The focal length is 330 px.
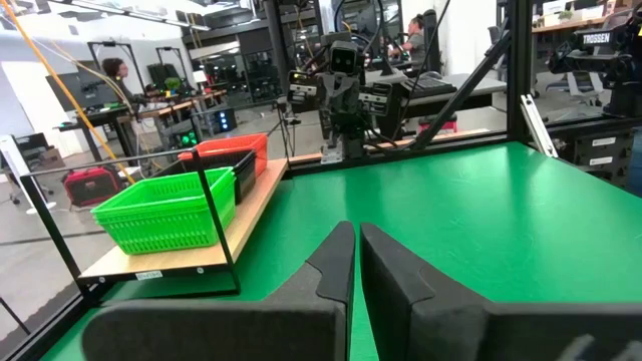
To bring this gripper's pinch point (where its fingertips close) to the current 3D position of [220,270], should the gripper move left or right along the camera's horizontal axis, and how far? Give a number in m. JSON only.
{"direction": "left", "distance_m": 0.132}

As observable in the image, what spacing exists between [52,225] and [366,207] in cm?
42.6

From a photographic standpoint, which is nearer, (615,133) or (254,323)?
(254,323)

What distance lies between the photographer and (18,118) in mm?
3997

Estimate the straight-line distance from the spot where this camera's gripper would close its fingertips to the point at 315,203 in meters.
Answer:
0.489

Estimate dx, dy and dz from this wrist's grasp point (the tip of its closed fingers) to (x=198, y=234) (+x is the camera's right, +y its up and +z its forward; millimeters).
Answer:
(-168, -44, 300)

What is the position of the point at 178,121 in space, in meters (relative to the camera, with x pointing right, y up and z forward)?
(-2.030, 0.871, 4.518)

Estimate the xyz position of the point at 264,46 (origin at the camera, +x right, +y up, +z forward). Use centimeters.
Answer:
(-76.3, 177.5, 417.7)

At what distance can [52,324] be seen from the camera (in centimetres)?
37.3

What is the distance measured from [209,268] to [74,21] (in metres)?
5.075

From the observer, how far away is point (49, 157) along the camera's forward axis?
4234 millimetres

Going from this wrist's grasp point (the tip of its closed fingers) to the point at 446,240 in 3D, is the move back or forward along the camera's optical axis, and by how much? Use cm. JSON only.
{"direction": "forward", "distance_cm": 30.4}

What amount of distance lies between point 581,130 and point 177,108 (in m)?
4.324

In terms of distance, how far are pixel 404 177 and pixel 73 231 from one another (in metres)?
3.561

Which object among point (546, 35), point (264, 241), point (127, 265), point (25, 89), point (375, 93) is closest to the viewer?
point (127, 265)

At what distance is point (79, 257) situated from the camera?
2.511 meters

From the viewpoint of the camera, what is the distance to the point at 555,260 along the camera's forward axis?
0.344 metres

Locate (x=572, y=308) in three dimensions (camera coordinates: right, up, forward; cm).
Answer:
(2.7, -1.3, 3.5)

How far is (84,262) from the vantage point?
7.936ft

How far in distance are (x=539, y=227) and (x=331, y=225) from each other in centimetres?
27.8

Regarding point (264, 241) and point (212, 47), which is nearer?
point (264, 241)

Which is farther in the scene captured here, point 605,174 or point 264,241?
point 605,174

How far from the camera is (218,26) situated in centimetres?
419.1

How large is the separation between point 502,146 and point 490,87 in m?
0.464

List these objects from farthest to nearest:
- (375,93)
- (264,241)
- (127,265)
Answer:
(375,93), (264,241), (127,265)

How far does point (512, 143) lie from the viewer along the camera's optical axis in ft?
2.298

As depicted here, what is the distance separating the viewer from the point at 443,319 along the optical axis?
47 mm
